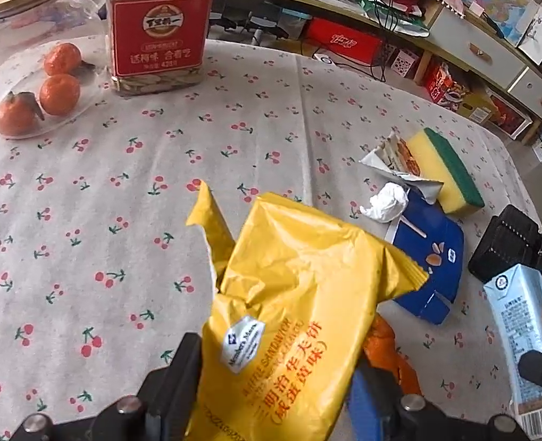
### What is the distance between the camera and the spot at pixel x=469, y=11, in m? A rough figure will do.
0.88 metres, roughly.

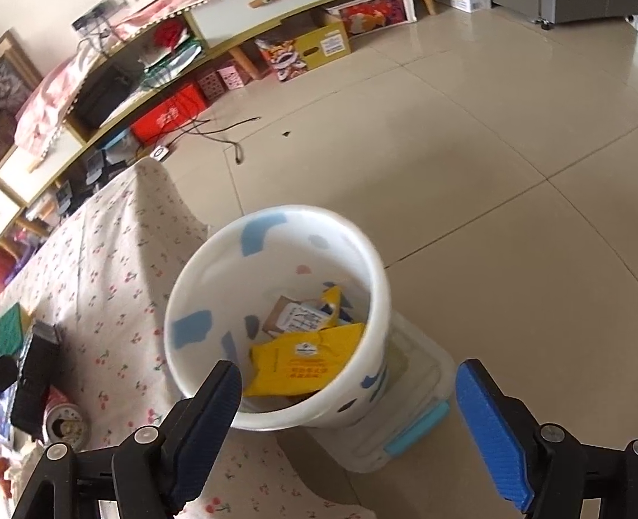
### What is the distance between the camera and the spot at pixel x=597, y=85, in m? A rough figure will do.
0.66 metres, roughly.

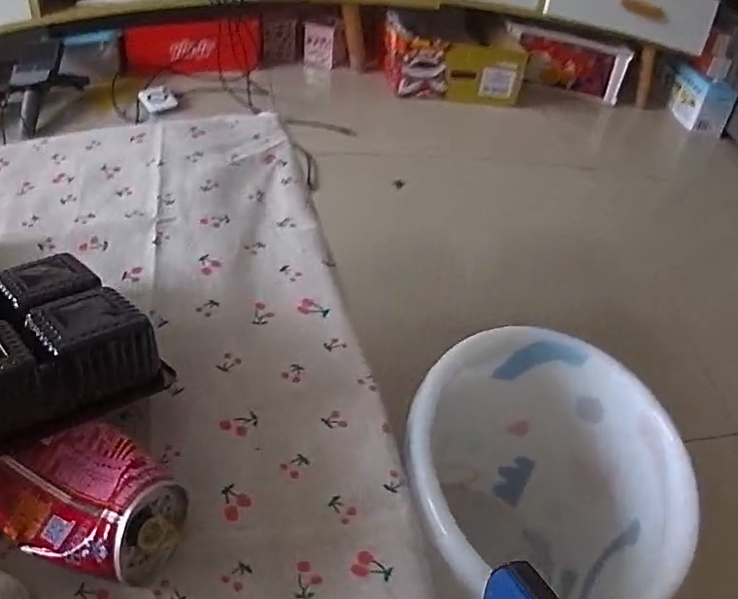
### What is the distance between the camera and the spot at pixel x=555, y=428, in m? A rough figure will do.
0.41 metres, roughly.

